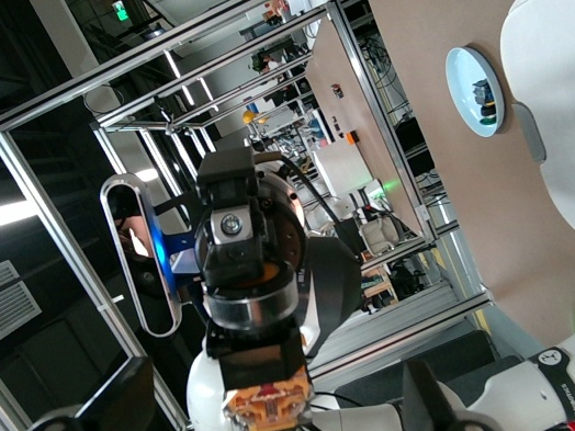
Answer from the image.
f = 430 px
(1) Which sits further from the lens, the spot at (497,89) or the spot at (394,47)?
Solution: the spot at (394,47)
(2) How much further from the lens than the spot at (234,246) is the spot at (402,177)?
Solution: 171.0 centimeters
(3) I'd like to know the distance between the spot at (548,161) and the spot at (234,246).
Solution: 31.9 centimeters
